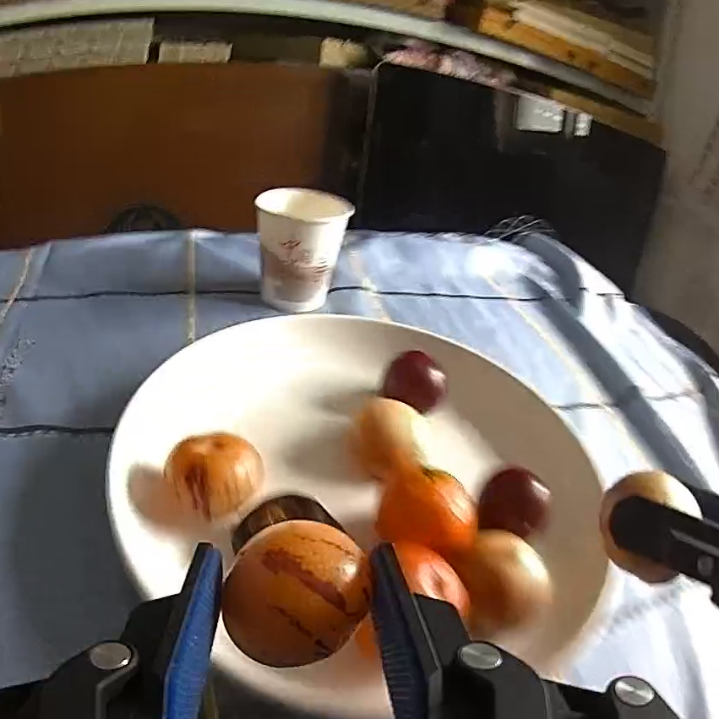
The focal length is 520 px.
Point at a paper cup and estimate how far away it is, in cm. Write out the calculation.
Location: (302, 259)
Edge pixels: (259, 250), (340, 250)
Size in pixels = 340 - 259 = 81 px
Real size ≈ 6.2 cm
Distance = focal length × real size / size in pixels = 520 × 6.2 / 81 = 39.8 cm
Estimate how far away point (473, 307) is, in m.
0.463
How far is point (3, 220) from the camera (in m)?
1.001
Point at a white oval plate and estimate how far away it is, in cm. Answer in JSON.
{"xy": [293, 382], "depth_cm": 32.2}
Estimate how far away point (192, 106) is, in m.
0.974
